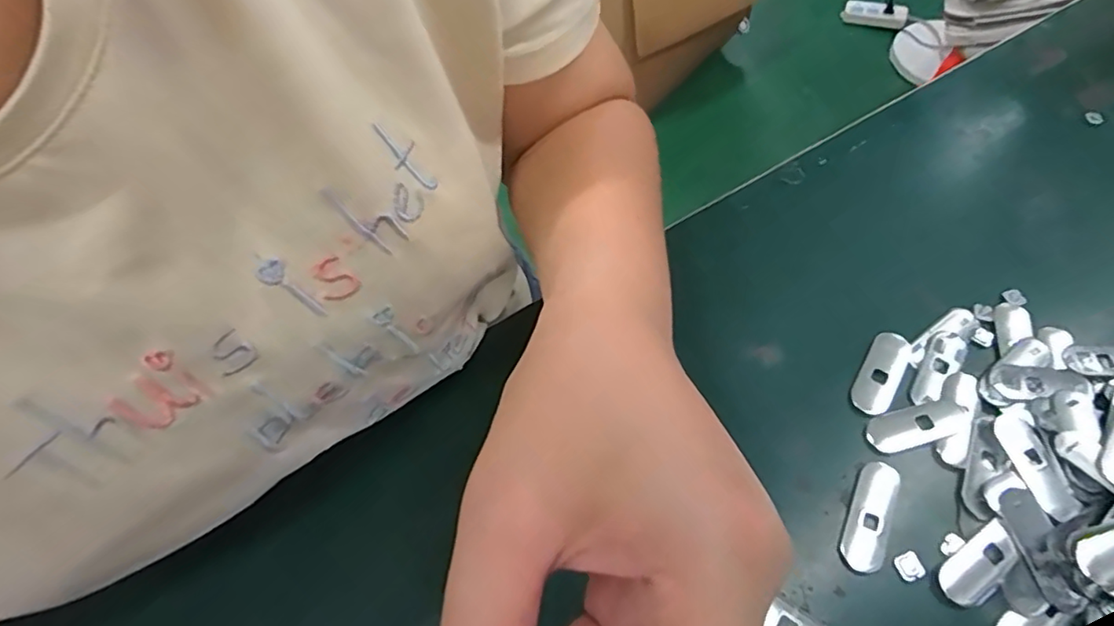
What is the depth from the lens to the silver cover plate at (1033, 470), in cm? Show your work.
Edges: (1002, 409), (1069, 520)
True span across the line of sight ~ 6.1 cm
Apparent span = sqrt((1069 - 1002)**2 + (520 - 409)**2) = 130 px
Focal length ~ 580 px
Distance from the camera = focal length * true span / apparent span = 580 * 6.1 / 130 = 27.2 cm
